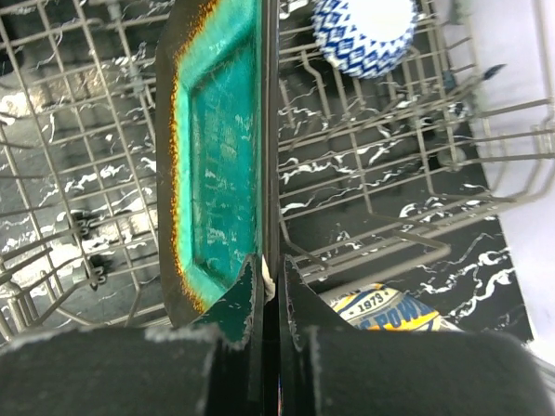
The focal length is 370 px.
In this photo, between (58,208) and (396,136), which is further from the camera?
(396,136)

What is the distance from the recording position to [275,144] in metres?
0.119

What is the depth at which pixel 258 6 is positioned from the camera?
0.122 m

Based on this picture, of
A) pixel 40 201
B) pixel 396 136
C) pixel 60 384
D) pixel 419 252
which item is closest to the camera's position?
pixel 60 384

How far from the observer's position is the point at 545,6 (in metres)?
0.349

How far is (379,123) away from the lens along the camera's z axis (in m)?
0.468

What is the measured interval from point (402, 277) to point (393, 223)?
7.6 cm

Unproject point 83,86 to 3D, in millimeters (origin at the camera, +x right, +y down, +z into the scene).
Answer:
(-210, -131, 390)

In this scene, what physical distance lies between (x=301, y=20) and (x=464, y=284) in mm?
424

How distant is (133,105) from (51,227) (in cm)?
16.0

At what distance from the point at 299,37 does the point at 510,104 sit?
0.255m

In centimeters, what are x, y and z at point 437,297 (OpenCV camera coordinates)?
(22.8, 12.8, 51.5)

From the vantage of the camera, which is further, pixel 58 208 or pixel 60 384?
pixel 58 208

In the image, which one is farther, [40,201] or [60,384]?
[40,201]

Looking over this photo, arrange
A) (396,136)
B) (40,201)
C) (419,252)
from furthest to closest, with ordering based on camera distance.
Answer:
(419,252), (396,136), (40,201)

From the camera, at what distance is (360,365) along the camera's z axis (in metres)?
0.031

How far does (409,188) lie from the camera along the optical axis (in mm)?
493

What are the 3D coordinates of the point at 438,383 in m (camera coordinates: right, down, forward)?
(0.014, 0.015, 0.030)

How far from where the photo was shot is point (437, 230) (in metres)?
0.326

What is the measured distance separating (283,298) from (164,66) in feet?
0.745

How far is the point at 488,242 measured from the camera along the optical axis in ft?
1.740

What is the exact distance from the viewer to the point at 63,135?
1.277 ft

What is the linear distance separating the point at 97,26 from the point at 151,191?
0.612 feet
